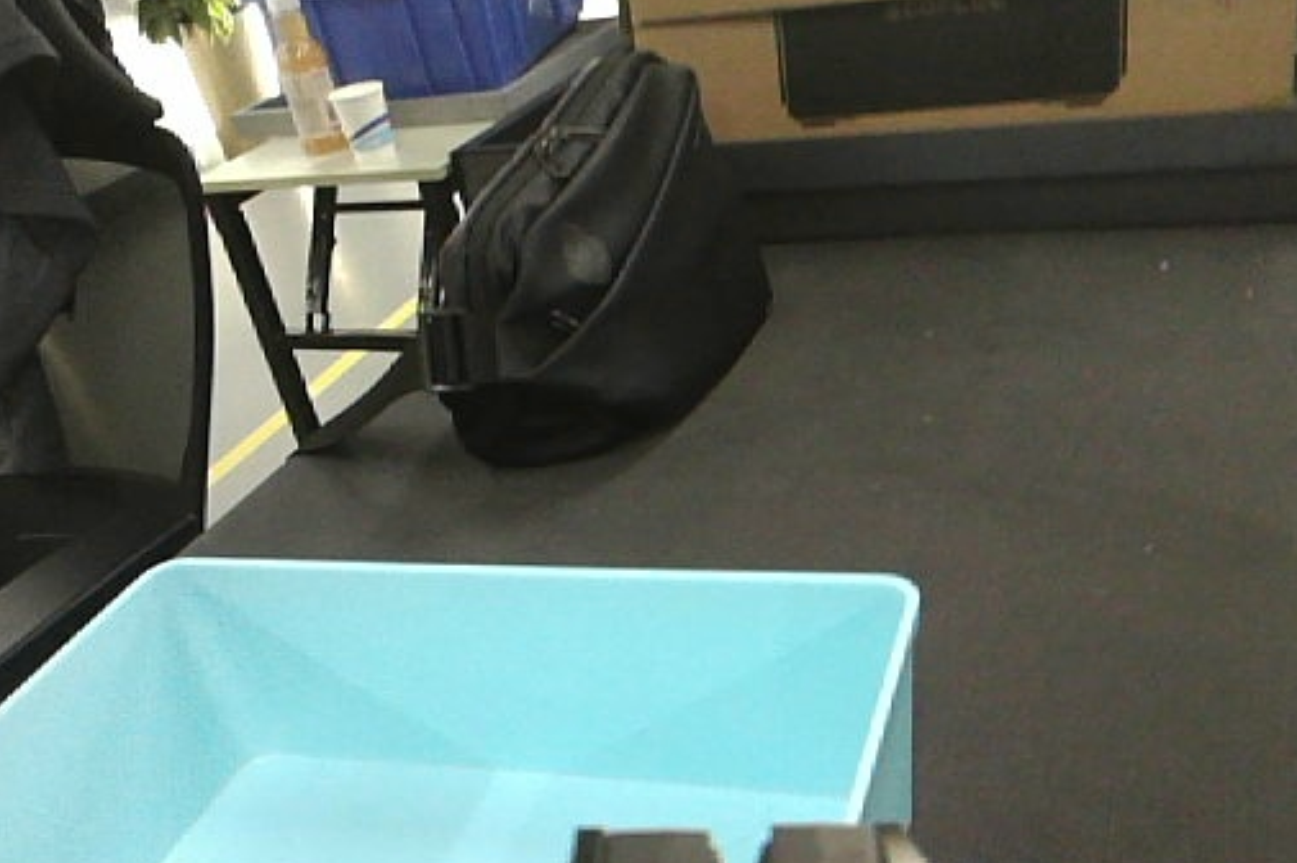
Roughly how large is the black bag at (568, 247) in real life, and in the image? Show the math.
Physical size: about 18.7 cm
Edges: (529, 140), (637, 432)
Size in the image = sqrt((637 - 529)^2 + (432 - 140)^2) = 311 px
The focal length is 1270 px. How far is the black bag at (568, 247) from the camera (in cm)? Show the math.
Distance from the camera = focal length * physical size / size in the image = 1270 * 18.7 / 311 = 76.4 cm
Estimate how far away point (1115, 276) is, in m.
0.878
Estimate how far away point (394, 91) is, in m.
1.683
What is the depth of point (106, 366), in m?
1.354
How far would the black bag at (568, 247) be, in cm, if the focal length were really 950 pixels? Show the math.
Distance from the camera = focal length * physical size / size in the image = 950 * 18.7 / 311 = 57.1 cm
